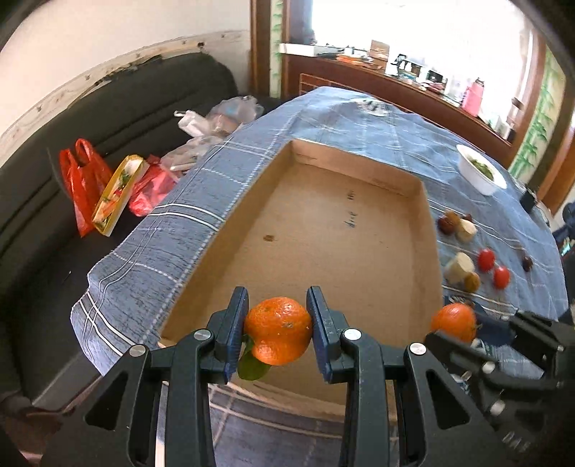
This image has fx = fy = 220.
The blue checked cloth located at 172,236 sits 21 centimeters from the camera.
Of the two, the green leaf located at 253,365 and point 312,150, the one nearest the camera is the green leaf located at 253,365.
When point 428,316 and the cardboard tray located at 427,229 are compared by distance to the camera, the closer is point 428,316.
Looking through the camera, the orange located at 278,329 is about 9 centimeters away.
The camera is separated from point 458,199 by 30 centimeters.
The camera is separated from point 244,205 by 22 centimeters.
Measured from the camera, point 183,75 is 81 centimeters away.
